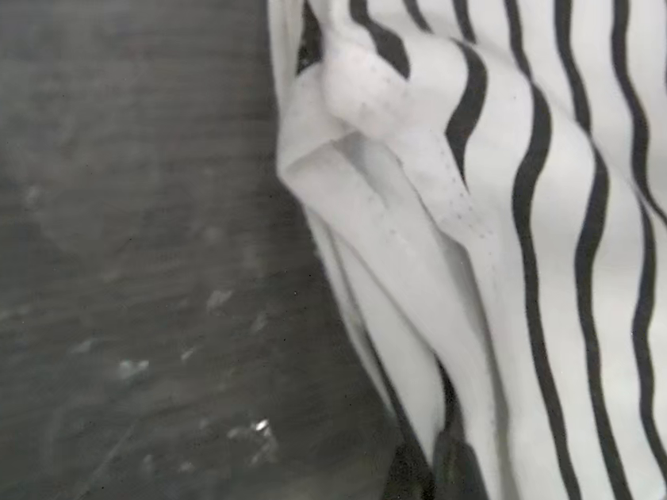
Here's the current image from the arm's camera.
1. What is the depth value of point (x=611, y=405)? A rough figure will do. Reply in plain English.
The distance between the lens and point (x=611, y=405) is 13 centimeters.
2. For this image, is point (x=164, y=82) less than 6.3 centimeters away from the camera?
no
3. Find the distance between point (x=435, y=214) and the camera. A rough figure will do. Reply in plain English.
From the viewpoint of this photo, point (x=435, y=214) is 11 centimeters away.
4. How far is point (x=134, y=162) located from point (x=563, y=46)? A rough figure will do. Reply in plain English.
Measured point to point, point (x=134, y=162) and point (x=563, y=46) are 10 centimeters apart.
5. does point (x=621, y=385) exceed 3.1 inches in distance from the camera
yes
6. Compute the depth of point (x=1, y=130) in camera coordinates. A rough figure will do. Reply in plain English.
The z-distance from the camera to point (x=1, y=130) is 9 centimeters.
